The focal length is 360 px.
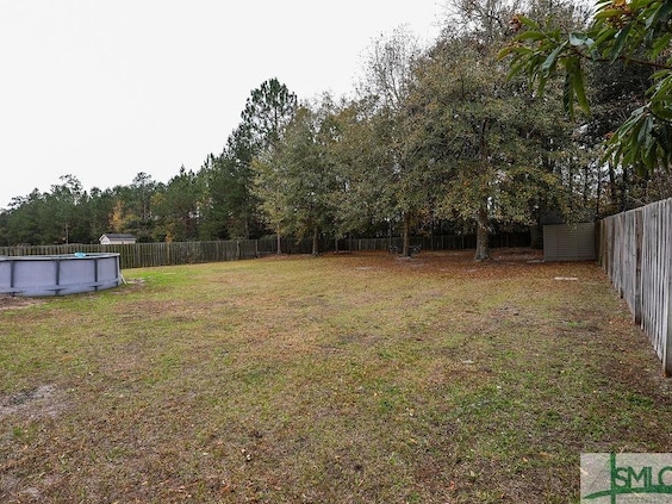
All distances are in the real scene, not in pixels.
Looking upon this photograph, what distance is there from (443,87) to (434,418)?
35.9ft

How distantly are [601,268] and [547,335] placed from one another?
7.92m

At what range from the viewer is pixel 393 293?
8.17 meters

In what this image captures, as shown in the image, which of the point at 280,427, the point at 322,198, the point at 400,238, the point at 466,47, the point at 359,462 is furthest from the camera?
the point at 400,238

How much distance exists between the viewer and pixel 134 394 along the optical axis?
10.2ft

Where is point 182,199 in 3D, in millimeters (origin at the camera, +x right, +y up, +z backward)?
(-14273, 4872, -33031)

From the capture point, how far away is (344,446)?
7.44 feet

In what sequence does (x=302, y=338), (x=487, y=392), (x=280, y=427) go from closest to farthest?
(x=280, y=427) < (x=487, y=392) < (x=302, y=338)

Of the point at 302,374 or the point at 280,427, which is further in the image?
the point at 302,374

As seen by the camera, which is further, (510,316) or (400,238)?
(400,238)

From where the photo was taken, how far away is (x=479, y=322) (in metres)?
5.33

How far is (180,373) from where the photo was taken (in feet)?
11.8

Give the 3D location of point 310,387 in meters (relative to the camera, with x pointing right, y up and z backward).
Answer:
(-0.23, -1.21, -3.19)

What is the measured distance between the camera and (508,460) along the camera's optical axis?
6.82 ft

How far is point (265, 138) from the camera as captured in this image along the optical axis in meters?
27.7

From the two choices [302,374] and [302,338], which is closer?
[302,374]

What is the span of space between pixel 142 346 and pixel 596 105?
15.4 metres

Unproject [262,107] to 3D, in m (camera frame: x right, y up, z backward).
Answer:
(-5.62, 10.98, -27.24)

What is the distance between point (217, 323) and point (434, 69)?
33.7 ft

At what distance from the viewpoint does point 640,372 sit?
130 inches

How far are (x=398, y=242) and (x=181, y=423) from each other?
941 inches

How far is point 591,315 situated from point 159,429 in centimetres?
591

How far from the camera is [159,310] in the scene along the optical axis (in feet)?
22.7
